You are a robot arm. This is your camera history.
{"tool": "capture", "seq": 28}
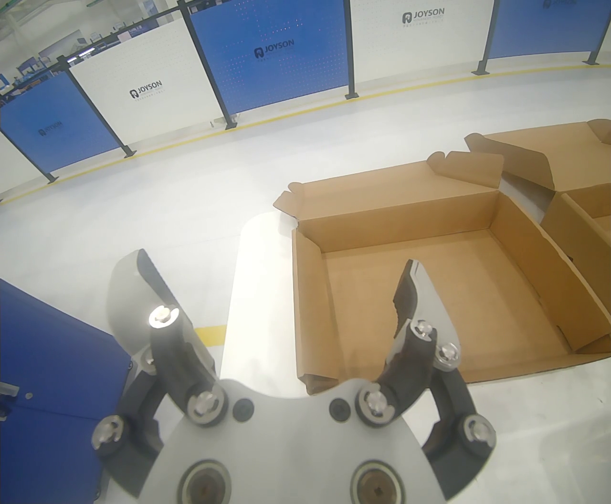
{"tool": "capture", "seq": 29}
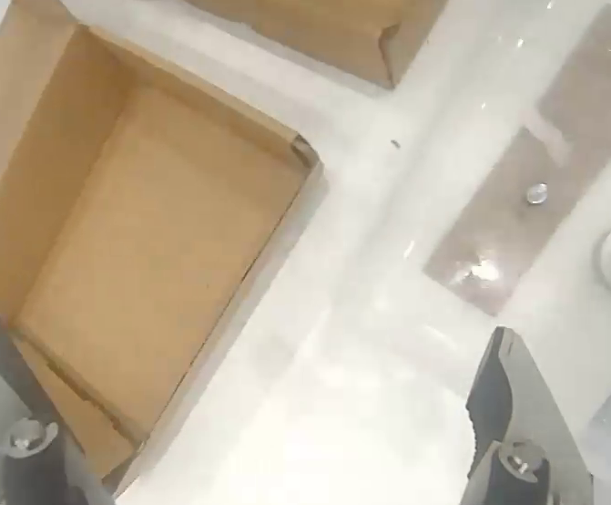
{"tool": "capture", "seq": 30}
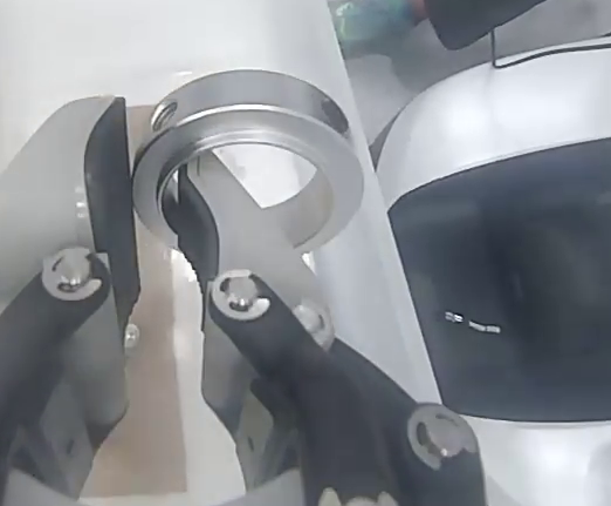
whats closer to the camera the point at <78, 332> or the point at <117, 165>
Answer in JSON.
{"answer": "point at <78, 332>"}

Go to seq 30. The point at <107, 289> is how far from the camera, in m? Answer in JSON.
{"answer_m": 0.08}

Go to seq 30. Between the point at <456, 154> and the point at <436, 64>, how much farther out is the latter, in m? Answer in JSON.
{"answer_m": 0.35}

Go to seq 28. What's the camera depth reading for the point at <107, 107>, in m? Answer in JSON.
{"answer_m": 2.67}

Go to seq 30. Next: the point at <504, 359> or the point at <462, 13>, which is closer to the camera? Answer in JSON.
{"answer": "point at <504, 359>"}

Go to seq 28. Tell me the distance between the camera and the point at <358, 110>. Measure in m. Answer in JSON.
{"answer_m": 2.42}

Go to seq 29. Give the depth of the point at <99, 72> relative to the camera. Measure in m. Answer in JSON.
{"answer_m": 0.39}

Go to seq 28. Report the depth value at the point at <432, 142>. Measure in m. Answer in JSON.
{"answer_m": 1.77}

